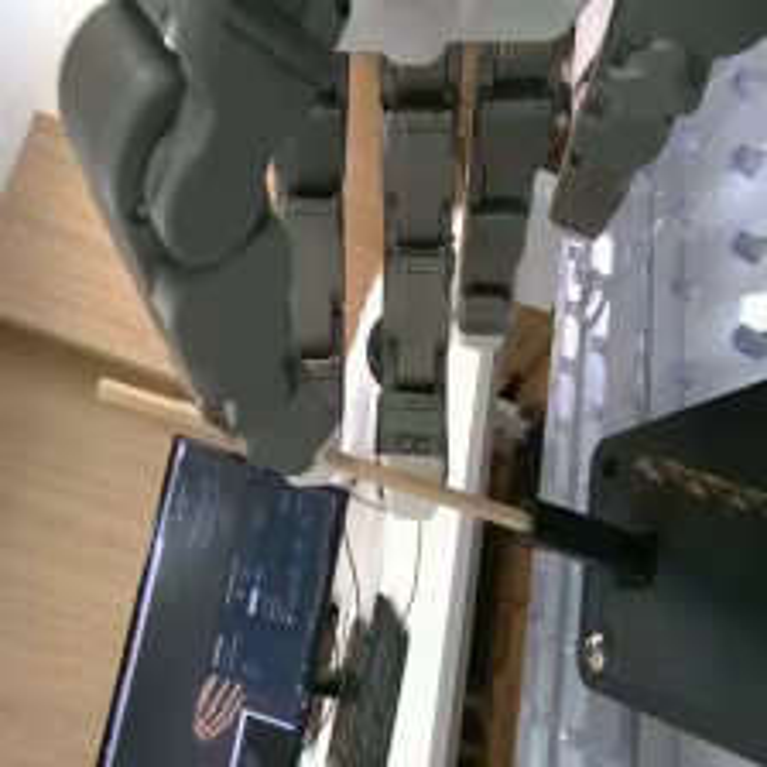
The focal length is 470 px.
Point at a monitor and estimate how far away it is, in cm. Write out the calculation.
Position in the image: (220, 655)
Edge pixels: (140, 601), (320, 644)
Size in pixels = sqrt((320 - 140)**2 + (644 - 601)**2) = 185 px
Actual size ~ 32.0 cm
Depth = focal length * actual size / size in pixels = 470 * 32.0 / 185 = 81.3 cm
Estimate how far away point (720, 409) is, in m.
0.139
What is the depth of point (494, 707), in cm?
166.6
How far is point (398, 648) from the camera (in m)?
0.615
